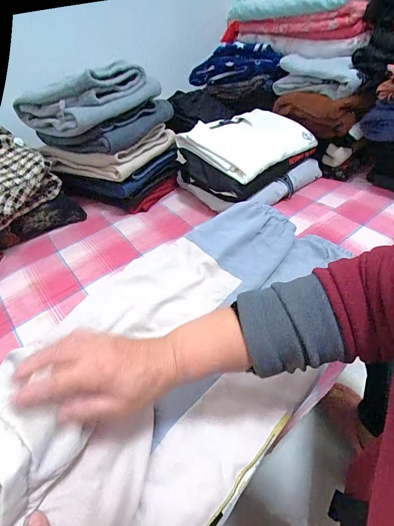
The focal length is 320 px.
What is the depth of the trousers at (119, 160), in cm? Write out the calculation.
Edges: (46, 159), (175, 135)
True size ≈ 34.4 cm
Size in pixels = √((175 - 46)² + (159 - 135)²) = 131 px
Depth = focal length · true size / size in pixels = 320 · 34.4 / 131 = 84.0 cm
